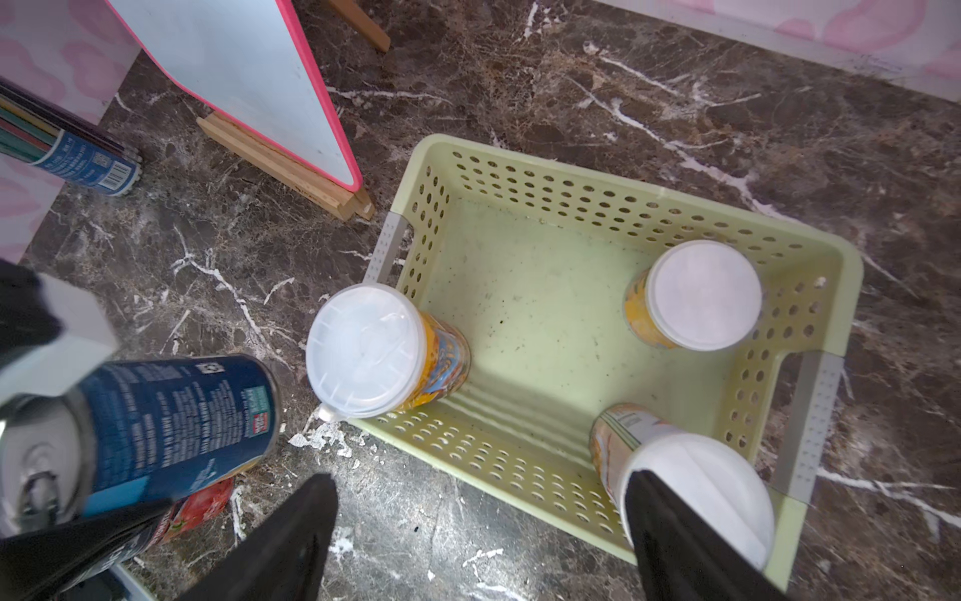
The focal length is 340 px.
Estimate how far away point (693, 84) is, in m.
0.313
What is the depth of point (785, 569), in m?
0.180
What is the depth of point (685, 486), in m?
0.160
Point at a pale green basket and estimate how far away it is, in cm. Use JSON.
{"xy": [535, 234], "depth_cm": 31.5}
